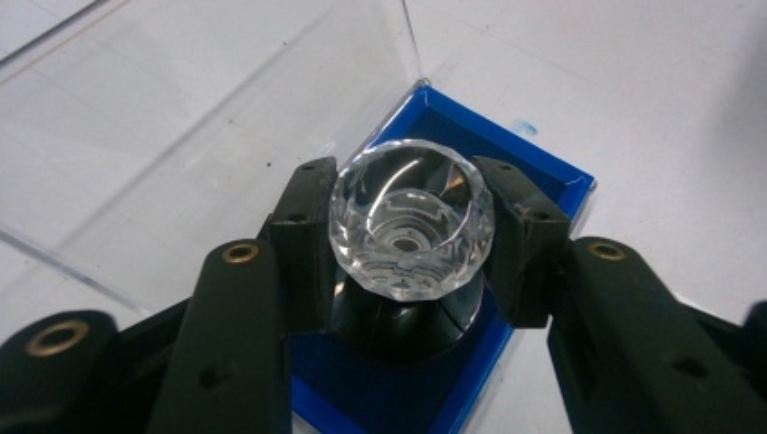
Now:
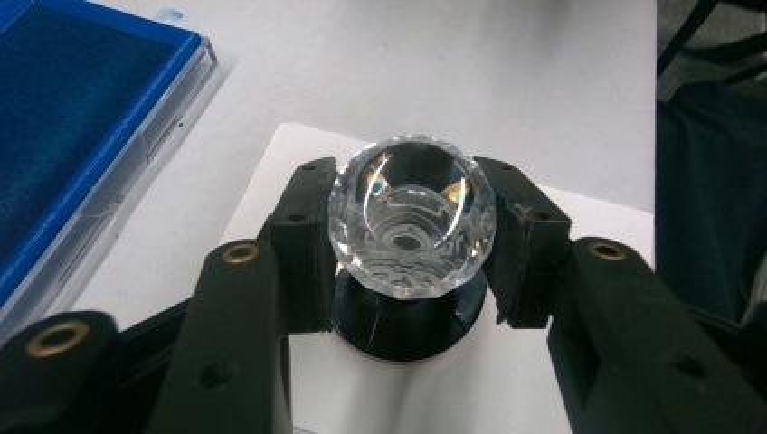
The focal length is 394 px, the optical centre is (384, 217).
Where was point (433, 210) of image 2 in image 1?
moved
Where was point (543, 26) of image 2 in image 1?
out of view
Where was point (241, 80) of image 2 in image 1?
[603, 222]
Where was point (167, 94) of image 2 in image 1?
hidden
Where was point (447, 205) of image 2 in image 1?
moved
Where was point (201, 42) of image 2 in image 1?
[589, 183]
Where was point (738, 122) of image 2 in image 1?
out of view
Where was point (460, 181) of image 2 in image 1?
moved
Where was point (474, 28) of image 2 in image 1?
out of view
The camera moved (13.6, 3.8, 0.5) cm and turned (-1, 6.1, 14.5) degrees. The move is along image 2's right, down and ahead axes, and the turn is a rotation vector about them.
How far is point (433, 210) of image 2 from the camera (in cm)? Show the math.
In image 1: it moved, so can't triangulate
Depth by eye ≈ 9.0 cm
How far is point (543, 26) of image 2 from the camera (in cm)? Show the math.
In image 1: out of view, so can't triangulate
Depth by eye ≈ 19.3 cm
